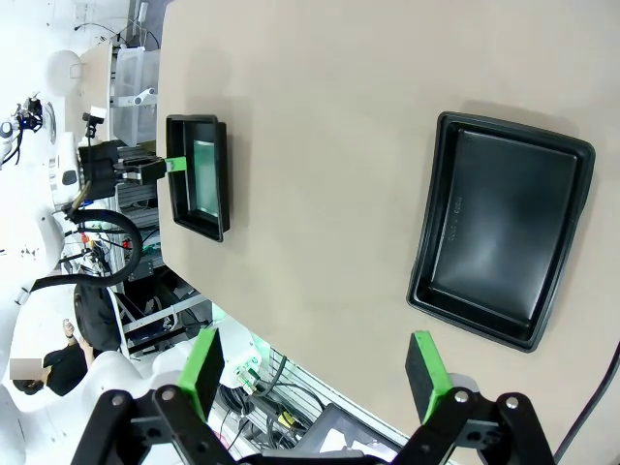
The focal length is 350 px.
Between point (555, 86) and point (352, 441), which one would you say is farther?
point (352, 441)

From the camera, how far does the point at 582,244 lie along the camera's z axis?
0.236 metres

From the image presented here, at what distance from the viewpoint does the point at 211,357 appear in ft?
0.392

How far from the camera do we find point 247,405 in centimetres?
95.8

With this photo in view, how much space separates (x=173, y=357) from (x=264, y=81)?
0.620 meters

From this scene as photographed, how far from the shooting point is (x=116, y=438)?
0.075 meters

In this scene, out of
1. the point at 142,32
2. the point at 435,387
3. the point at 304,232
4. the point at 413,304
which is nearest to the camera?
the point at 435,387

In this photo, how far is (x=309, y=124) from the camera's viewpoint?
0.403 m

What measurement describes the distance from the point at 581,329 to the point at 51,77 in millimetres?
2077

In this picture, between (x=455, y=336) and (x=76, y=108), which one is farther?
(x=76, y=108)

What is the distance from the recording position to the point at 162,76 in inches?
24.15

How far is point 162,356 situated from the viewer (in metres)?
0.741

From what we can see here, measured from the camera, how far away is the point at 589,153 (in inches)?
7.65

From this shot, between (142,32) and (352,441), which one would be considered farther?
(142,32)

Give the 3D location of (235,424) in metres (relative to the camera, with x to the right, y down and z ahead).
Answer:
(-0.248, 0.615, 1.042)

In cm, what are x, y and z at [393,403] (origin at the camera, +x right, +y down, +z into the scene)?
(11.3, 21.5, 42.1)

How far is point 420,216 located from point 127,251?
172.6cm

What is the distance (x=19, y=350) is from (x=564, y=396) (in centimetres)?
338.4

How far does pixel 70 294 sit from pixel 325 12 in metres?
2.972

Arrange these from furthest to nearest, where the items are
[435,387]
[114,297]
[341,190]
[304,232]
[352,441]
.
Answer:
[114,297]
[352,441]
[304,232]
[341,190]
[435,387]

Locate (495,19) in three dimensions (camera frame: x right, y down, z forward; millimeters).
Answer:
(167, -200, 233)

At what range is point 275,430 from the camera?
35.85 inches

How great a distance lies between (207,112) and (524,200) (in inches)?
19.01
